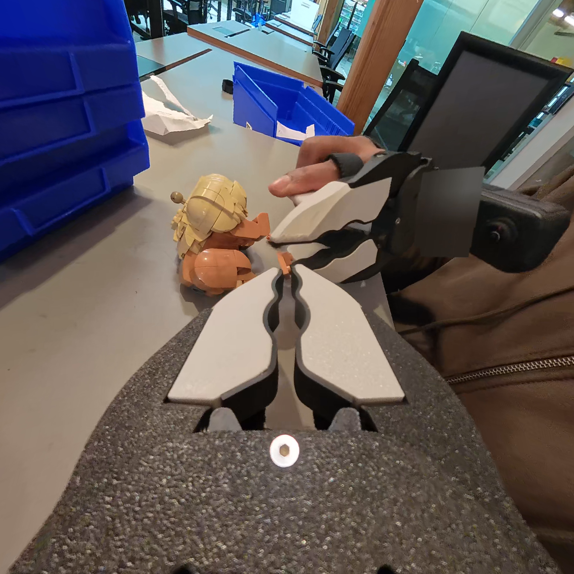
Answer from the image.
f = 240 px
Looking through the camera, the spot at (82, 234) is about 22.2 cm away.
Taking depth into account, the spot at (236, 265) and the spot at (354, 184) are 10.7 cm apart.
Of the spot at (259, 41) and the spot at (506, 240), the camera is farther from the spot at (259, 41).
The distance of the spot at (295, 24) from the spot at (82, 234) is about 639.5 cm.
Measured from the camera, the spot at (354, 184) is 14.5 cm away.
Seen from the camera, the spot at (126, 362) lies at a depth of 16.8 cm.
Seen from the camera, the spot at (295, 24) lies at a depth of 444.3 cm.
By my estimate, the spot at (236, 265) is 19.8 cm from the camera.
